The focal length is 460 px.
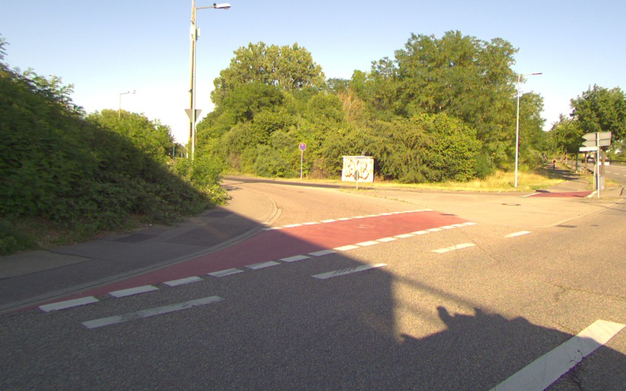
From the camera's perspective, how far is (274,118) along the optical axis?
148 ft

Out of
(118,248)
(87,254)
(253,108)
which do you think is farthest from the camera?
(253,108)

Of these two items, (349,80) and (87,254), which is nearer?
(87,254)

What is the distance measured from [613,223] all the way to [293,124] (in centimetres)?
3482

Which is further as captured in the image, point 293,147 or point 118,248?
point 293,147

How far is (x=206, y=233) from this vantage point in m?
9.85

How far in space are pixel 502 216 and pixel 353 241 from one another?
704 cm

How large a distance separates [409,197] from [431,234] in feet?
35.8

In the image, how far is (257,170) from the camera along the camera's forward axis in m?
42.0

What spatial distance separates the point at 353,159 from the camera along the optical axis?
37538 mm

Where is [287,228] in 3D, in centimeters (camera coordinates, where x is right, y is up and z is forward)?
(-59, -75, 1089)

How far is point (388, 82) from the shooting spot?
52.7 metres

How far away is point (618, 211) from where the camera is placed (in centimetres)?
1622

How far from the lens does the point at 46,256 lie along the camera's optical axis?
23.4ft

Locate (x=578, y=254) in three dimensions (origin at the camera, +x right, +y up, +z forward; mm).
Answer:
(4805, -1012, 8264)

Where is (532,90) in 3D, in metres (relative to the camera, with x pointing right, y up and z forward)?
(21.24, 9.77, 43.52)

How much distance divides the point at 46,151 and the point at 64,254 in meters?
3.21

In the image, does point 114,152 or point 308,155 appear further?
point 308,155

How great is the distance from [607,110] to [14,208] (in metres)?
40.0

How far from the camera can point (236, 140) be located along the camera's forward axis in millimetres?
46824

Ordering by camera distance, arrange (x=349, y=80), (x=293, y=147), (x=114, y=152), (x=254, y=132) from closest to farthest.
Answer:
(x=114, y=152) → (x=293, y=147) → (x=254, y=132) → (x=349, y=80)

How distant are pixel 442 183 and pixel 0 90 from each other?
29.7 m

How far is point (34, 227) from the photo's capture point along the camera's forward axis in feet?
26.4
